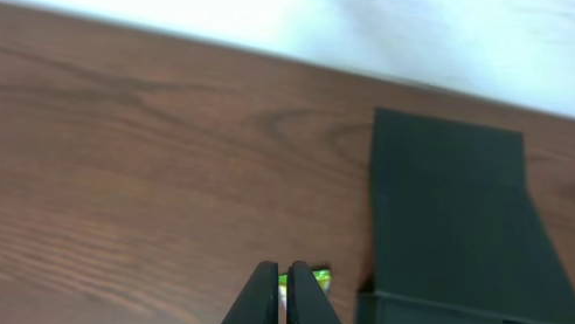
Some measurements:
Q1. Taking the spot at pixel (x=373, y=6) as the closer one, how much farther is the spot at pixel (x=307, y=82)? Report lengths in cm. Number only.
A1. 9

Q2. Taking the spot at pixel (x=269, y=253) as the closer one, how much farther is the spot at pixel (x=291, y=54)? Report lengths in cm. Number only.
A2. 9

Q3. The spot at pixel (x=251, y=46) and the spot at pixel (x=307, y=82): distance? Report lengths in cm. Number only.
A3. 10

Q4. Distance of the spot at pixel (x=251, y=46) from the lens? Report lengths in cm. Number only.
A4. 53

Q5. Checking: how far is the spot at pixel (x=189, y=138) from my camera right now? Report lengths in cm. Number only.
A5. 49

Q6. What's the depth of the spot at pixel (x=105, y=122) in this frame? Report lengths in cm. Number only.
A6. 49

